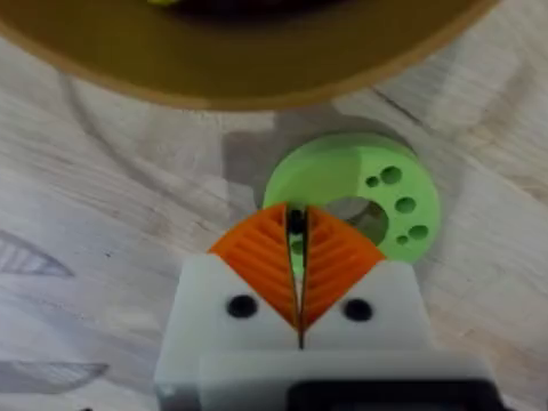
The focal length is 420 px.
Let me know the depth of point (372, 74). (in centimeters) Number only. 8.4
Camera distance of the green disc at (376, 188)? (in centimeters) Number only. 19.2
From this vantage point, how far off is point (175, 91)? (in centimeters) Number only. 8.7
